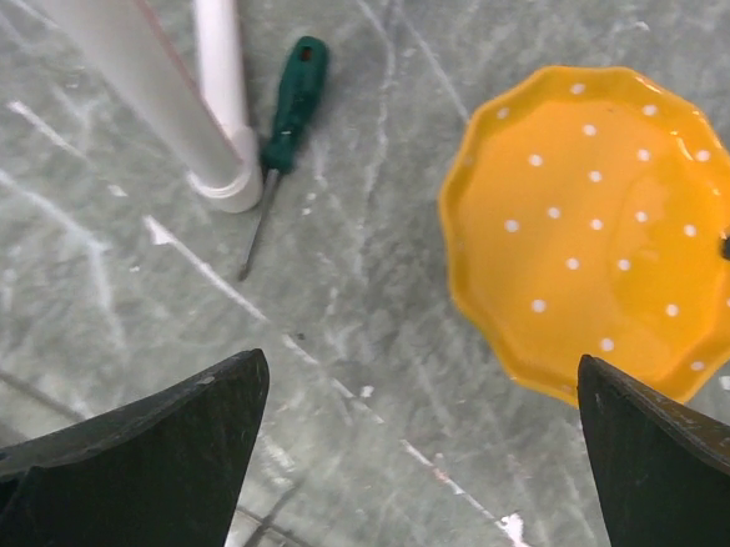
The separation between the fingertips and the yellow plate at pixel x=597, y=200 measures 0.203 metres.
